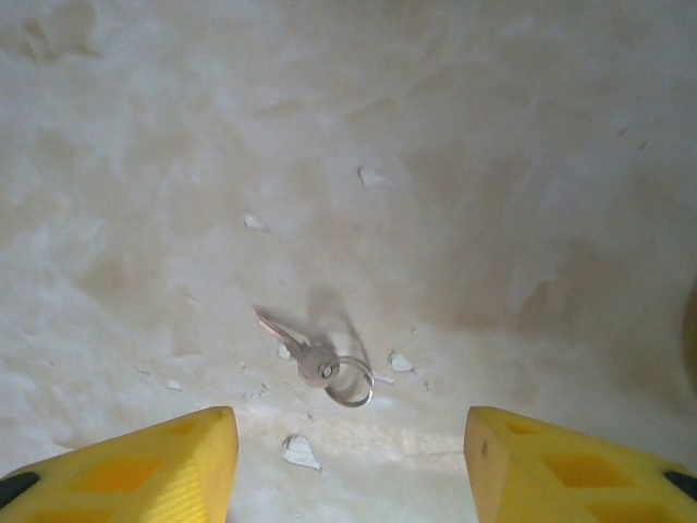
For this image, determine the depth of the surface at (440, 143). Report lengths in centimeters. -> 15.9
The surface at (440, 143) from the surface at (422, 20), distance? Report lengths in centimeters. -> 4.7
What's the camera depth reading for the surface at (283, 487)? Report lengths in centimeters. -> 17.8
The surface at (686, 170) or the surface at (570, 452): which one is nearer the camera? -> surface at (570, 452)
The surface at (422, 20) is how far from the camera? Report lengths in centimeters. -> 15.9
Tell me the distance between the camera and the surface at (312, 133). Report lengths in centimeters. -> 17.0
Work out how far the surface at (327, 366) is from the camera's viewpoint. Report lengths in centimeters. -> 17.1
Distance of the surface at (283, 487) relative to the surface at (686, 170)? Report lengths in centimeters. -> 19.2
